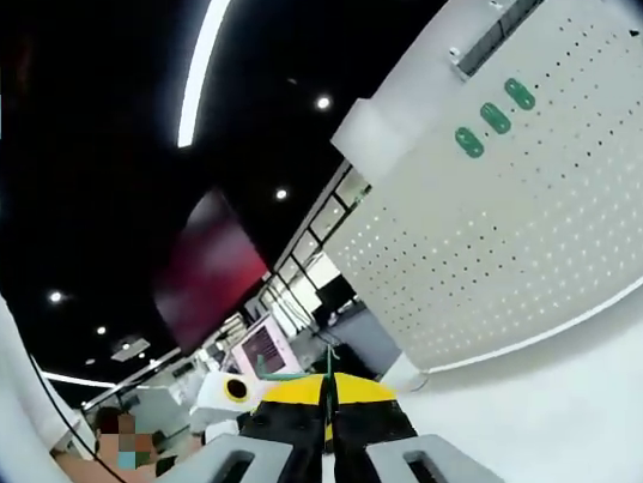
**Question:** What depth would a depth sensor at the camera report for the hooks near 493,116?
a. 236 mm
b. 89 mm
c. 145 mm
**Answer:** a. 236 mm

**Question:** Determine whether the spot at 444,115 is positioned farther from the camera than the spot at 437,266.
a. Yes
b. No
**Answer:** b. No

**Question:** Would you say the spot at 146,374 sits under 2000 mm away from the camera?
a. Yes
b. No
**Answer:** b. No

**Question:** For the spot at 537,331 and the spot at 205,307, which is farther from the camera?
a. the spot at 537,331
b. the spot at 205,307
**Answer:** b. the spot at 205,307

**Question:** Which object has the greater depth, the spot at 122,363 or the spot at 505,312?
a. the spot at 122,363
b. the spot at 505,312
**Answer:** a. the spot at 122,363

